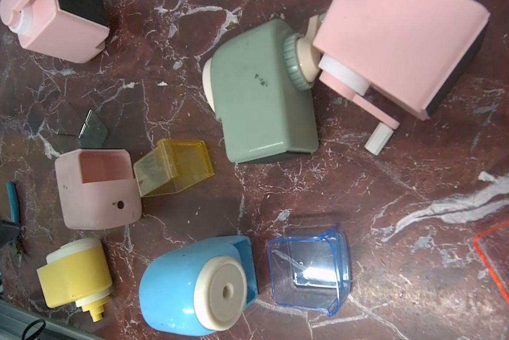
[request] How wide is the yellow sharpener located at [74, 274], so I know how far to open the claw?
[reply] 8.6cm.
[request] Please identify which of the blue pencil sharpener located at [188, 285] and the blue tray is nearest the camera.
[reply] The blue pencil sharpener.
